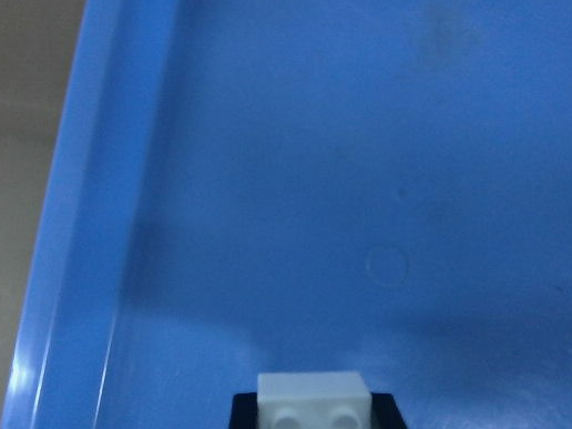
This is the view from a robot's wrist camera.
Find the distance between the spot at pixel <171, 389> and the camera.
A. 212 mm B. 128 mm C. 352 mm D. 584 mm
A

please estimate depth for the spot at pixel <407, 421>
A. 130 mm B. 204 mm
B

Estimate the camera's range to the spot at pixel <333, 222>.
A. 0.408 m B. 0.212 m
B

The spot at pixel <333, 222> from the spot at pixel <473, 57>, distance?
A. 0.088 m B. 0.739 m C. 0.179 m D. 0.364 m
A

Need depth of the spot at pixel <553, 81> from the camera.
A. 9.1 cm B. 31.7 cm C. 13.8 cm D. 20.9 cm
D

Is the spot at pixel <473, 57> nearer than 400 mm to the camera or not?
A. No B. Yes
B

